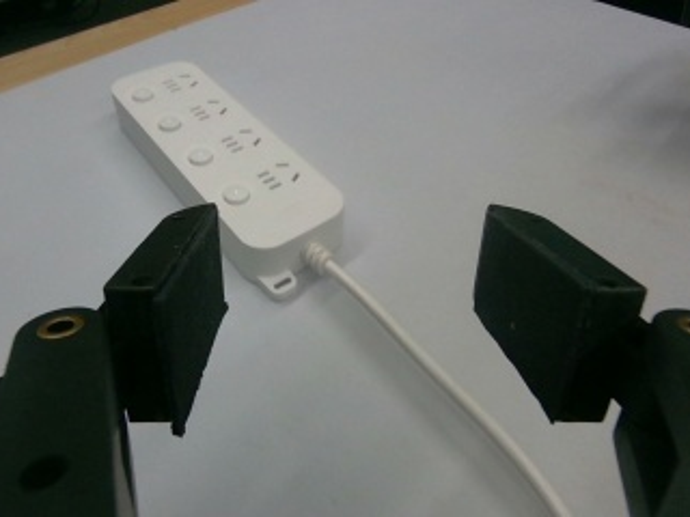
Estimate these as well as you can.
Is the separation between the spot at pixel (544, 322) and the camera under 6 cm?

no

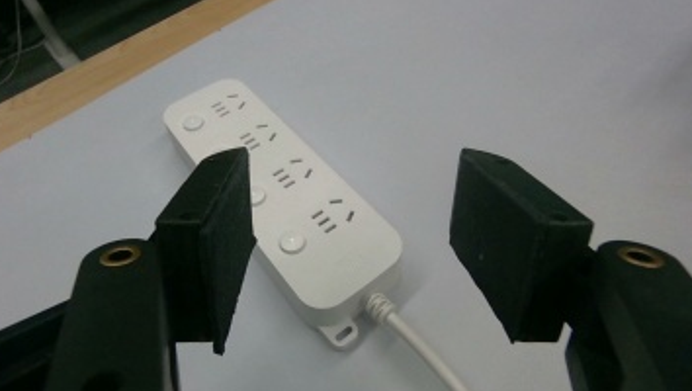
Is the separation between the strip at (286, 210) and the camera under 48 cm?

yes

